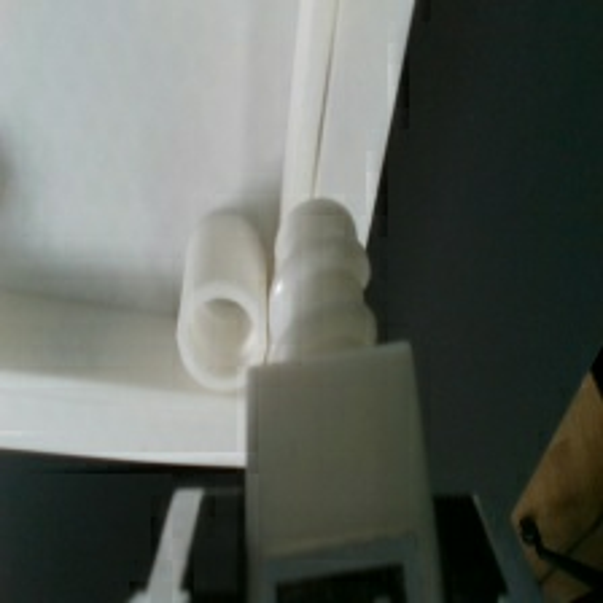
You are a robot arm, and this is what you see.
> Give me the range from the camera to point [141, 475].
About 9 in.
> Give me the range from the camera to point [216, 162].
About 6 in.
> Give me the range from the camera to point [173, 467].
About 9 in.
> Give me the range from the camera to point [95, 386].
About 7 in.
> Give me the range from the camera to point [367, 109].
About 5 in.
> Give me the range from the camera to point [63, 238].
About 7 in.
